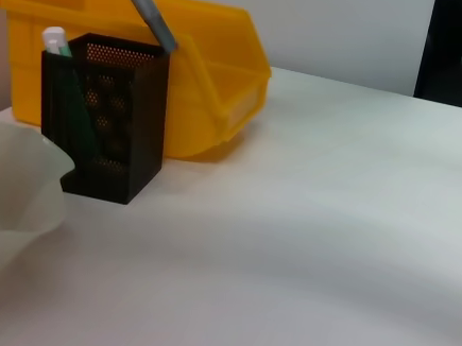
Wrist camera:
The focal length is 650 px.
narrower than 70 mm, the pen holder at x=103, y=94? No.
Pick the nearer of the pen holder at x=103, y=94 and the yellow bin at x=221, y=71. The pen holder.
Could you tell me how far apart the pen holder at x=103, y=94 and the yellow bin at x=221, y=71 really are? 0.202 m.
